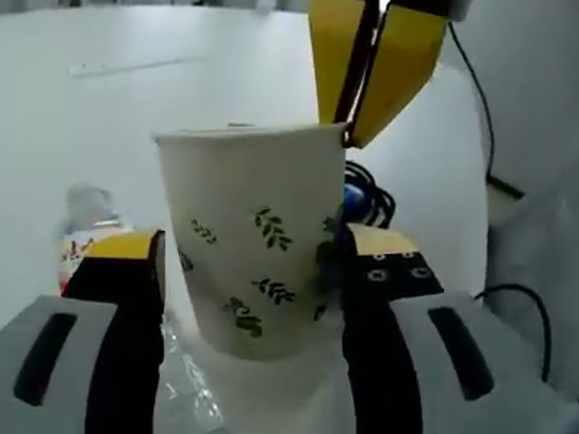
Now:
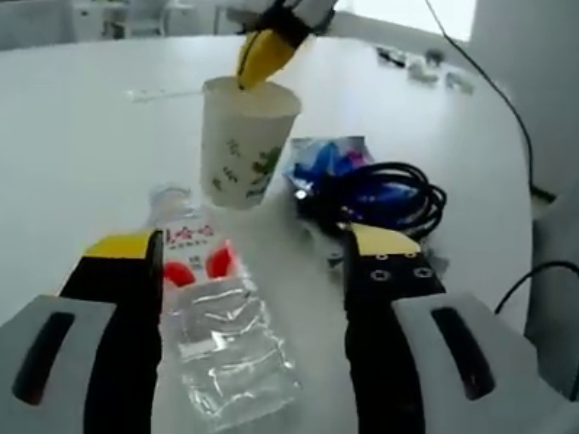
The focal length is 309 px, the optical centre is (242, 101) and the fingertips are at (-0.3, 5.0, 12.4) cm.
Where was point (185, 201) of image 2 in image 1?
[103, 201]
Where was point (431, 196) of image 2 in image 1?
[379, 200]
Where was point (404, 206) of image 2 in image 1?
[352, 210]
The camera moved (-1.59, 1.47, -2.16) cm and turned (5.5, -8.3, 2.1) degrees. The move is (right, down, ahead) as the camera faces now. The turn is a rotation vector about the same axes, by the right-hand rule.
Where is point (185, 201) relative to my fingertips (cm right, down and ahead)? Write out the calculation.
Same point in image 1: (103, 201)
Lens distortion: too large to triangulate
Depth by eye ~ 19.9 cm
Right of the camera ~ -3.9 cm
Down from the camera ~ 6.7 cm
Offset = (right, down, depth) - fingertips = (-3.9, 6.7, 19.9) - (-0.3, 5.0, 12.4) = (-3.6, 1.7, 7.5) cm
Between the fingers? no
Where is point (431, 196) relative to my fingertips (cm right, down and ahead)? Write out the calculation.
Same point in image 1: (379, 200)
Lens distortion: too large to triangulate
Depth by eye ~ 21.4 cm
Right of the camera ~ 15.8 cm
Down from the camera ~ 7.9 cm
Offset = (right, down, depth) - fingertips = (15.8, 7.9, 21.4) - (-0.3, 5.0, 12.4) = (16.1, 2.9, 9.0) cm
Between the fingers? no
